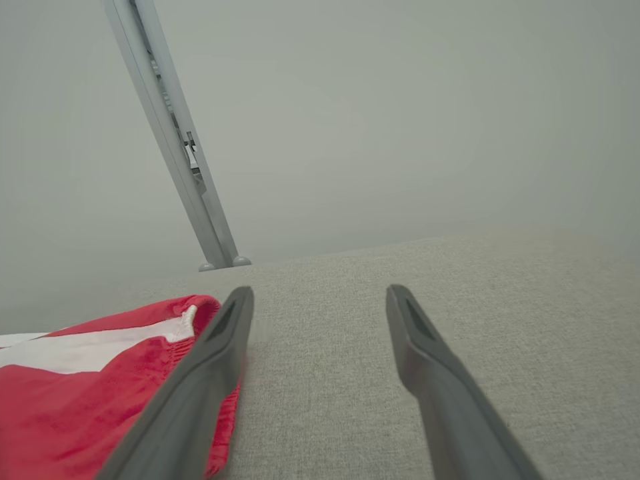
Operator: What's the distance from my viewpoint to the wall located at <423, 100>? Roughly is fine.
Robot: about 0.56 metres
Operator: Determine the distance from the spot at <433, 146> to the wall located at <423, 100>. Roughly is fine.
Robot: about 0.08 metres
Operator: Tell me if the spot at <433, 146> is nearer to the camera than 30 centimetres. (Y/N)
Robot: N
